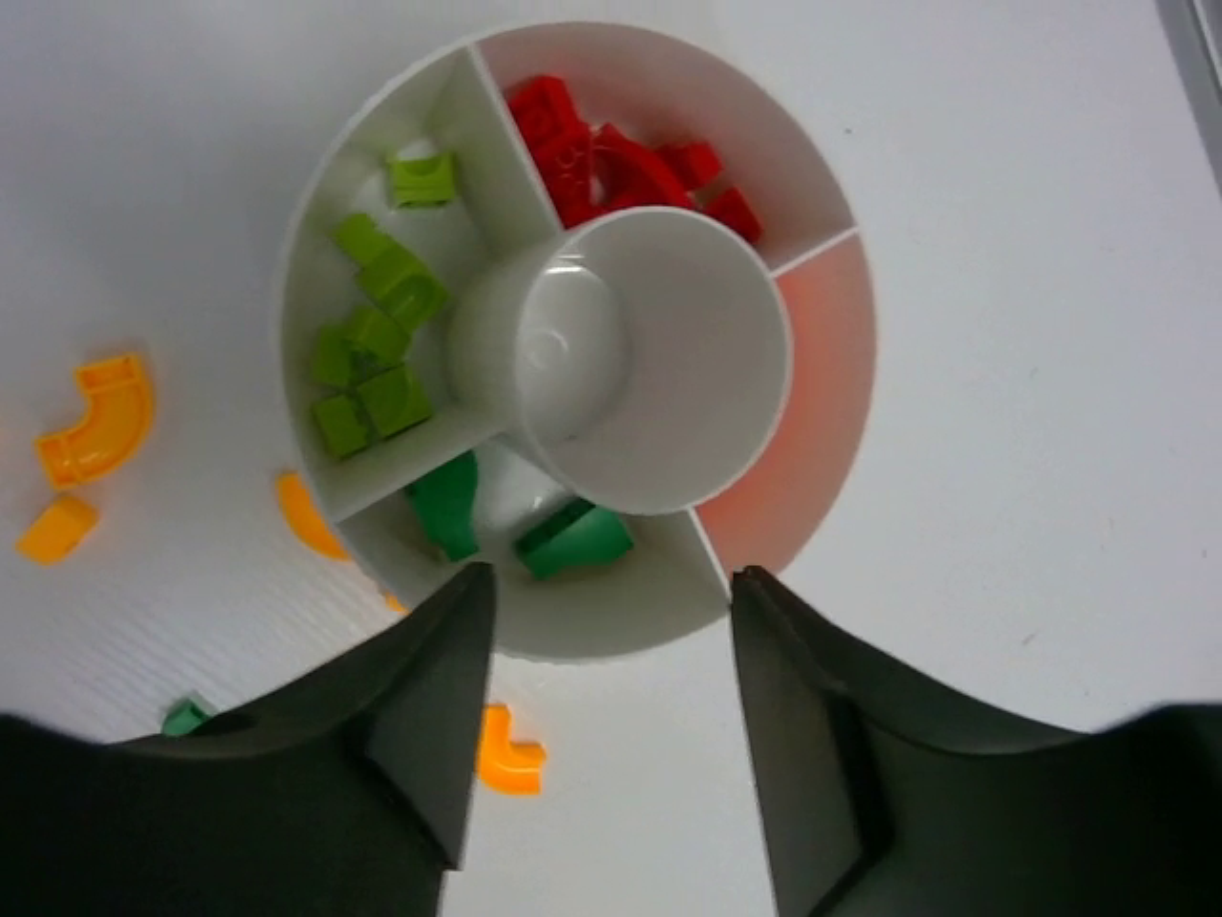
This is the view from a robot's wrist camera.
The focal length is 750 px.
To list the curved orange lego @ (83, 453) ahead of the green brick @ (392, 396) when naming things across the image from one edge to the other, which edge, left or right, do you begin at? Left.
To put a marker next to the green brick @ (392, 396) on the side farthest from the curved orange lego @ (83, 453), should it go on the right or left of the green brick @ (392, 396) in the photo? Right.
